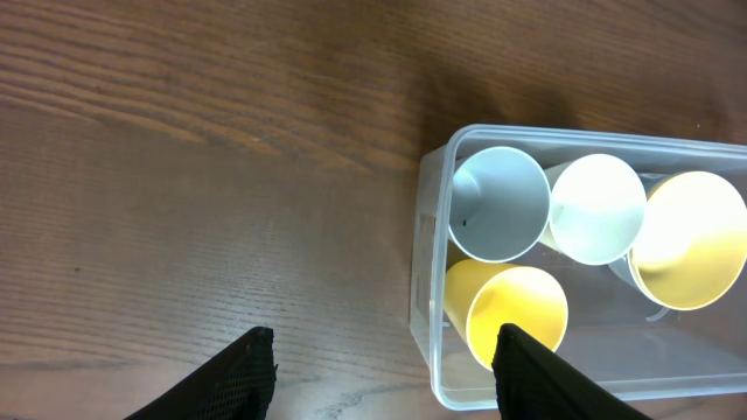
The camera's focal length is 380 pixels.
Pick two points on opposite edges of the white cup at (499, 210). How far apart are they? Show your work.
True span ≈ 7.8 cm
Edge pixels: (499, 147), (499, 261)
Span in the image = 261 - 147 = 114 px
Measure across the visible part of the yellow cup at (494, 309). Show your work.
True span ≈ 8.1 cm
Edge pixels: (452, 322), (562, 289)
Span in the image = √((562 - 452)² + (322 - 289)²) = 115 px
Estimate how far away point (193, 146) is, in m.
0.30
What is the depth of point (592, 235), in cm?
27.4
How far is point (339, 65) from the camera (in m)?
0.31
